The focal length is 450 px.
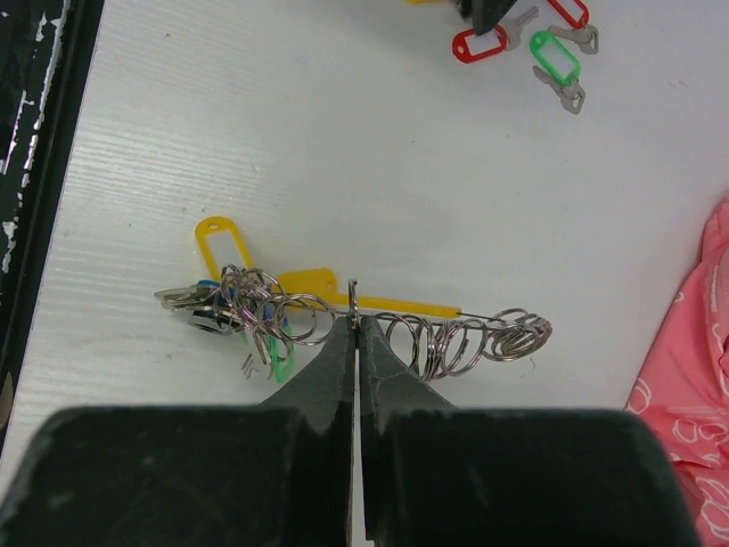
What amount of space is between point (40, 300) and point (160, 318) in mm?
55

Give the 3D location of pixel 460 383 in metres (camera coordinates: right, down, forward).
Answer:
(0.064, 0.072, 0.296)

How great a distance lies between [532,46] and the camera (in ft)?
1.116

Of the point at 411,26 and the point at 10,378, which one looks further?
the point at 411,26

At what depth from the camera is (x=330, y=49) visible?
0.281 metres

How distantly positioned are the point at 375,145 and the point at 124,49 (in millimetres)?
150

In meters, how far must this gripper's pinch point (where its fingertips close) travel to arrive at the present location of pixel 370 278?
0.130

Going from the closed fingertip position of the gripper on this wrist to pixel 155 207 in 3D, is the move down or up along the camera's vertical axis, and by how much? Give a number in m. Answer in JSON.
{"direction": "up", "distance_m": 0.053}

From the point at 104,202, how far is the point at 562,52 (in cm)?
34.3

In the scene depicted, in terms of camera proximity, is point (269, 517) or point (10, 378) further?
point (10, 378)

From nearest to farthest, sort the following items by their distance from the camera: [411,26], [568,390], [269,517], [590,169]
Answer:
[269,517], [411,26], [568,390], [590,169]

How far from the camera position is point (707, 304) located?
354 millimetres

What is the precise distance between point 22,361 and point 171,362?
67mm

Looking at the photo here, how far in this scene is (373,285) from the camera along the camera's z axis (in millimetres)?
279

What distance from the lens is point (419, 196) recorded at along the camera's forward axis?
296 millimetres

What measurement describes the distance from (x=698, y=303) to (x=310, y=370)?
1.283 ft

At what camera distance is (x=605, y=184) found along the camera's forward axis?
1.175 ft

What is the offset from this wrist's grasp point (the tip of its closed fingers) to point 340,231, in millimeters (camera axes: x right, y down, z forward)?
(-13, -43, 124)

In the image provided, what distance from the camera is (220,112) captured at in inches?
9.98

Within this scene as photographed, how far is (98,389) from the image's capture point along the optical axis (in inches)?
8.72

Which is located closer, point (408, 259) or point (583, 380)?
point (408, 259)

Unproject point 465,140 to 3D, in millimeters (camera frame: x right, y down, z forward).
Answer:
(71, -94, 312)

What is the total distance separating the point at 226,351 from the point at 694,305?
36.9 cm

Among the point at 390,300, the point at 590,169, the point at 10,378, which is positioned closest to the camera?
the point at 10,378

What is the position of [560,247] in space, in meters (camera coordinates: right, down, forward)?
(0.149, -0.021, 0.336)

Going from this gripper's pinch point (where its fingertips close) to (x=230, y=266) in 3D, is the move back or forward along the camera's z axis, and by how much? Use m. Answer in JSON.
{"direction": "forward", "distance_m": 0.093}

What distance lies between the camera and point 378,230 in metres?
0.283
